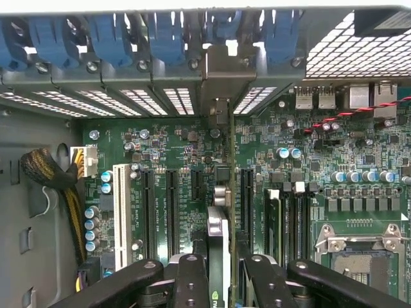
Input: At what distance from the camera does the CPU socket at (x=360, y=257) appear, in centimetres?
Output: 20.9 centimetres.
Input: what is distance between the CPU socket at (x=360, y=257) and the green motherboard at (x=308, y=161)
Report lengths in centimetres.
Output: 9.2 centimetres.
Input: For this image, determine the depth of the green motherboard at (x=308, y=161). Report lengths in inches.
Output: 8.2 inches.
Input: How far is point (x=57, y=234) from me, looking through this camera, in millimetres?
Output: 184 millimetres.
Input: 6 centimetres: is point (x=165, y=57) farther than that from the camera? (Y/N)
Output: Y.
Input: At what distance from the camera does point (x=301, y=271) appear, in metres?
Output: 0.098 metres.
